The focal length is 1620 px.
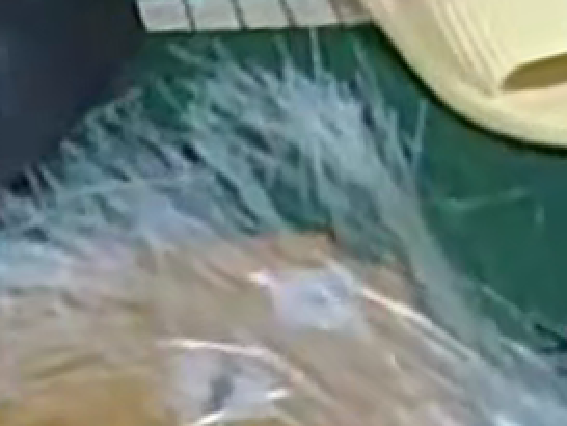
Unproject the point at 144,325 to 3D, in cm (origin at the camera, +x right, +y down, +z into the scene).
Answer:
(-6.5, 5.2, 75.2)

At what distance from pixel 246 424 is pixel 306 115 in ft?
0.835

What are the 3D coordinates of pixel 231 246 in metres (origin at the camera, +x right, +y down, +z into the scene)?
(-0.026, 0.017, 0.804)

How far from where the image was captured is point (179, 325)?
75.5 cm

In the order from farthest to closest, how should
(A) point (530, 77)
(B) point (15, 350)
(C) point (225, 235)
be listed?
(A) point (530, 77) → (C) point (225, 235) → (B) point (15, 350)

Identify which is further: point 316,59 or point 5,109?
point 316,59

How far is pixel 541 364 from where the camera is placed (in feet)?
2.453

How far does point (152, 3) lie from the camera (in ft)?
3.312

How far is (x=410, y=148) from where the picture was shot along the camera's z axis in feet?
2.913

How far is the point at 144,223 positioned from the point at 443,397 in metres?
0.183

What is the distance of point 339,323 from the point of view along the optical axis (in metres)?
0.761

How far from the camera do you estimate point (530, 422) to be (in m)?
0.710

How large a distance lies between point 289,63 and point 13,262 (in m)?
0.254

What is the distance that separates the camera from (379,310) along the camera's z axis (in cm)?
77.1

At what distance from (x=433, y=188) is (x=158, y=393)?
0.212m

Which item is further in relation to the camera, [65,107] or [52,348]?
[65,107]

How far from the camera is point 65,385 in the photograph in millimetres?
717

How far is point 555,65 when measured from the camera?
3.039ft

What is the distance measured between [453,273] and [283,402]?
131mm

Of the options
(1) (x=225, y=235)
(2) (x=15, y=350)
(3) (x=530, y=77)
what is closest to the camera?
(2) (x=15, y=350)

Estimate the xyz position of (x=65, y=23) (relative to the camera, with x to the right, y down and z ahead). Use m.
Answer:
(-0.131, -0.114, 0.970)

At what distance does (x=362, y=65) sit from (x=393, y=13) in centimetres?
4.0
